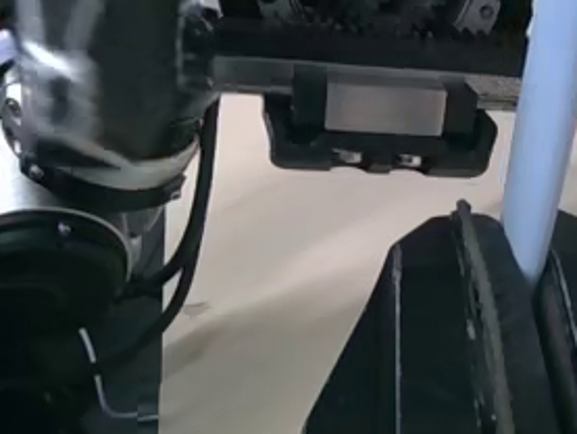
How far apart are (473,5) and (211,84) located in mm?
43

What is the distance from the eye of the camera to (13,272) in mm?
294

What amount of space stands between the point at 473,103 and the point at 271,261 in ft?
0.801

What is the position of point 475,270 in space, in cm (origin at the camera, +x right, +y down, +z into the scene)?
(1.7, 0.5, 7.1)

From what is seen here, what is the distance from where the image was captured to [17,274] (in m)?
0.295

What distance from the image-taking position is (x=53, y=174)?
289 mm

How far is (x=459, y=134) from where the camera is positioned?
0.449ft

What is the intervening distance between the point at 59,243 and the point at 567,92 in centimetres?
24.7

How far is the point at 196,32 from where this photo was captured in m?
0.119

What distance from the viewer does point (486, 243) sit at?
7.4 centimetres

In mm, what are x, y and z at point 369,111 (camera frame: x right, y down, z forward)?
(13, -17, 132)

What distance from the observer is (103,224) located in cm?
29.6

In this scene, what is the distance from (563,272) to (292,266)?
0.963 ft

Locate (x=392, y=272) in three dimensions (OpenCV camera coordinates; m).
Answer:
(0.010, 0.005, 0.074)

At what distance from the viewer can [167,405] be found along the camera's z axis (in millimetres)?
347

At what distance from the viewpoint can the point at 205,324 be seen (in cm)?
36.6
